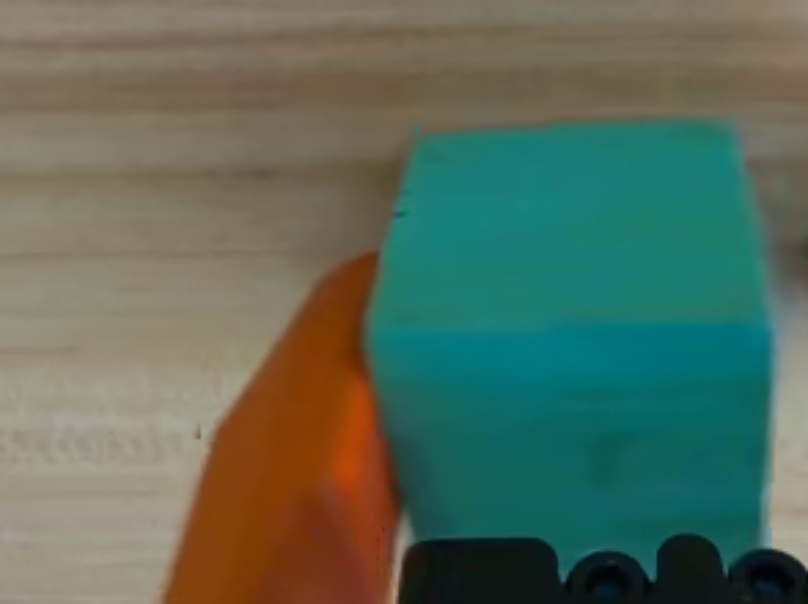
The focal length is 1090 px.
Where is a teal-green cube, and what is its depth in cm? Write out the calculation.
Location: (567, 336)
Edge pixels: (369, 353), (770, 338)
Apparent size = √((770 − 369)² + (353 − 338)²) = 401 px
Physical size ≈ 3.9 cm
Depth = focal length × physical size ÷ apparent size = 1090 × 3.9 ÷ 401 = 10.6 cm
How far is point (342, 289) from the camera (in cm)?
12.9
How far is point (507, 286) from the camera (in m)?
0.111
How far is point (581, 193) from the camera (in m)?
0.123
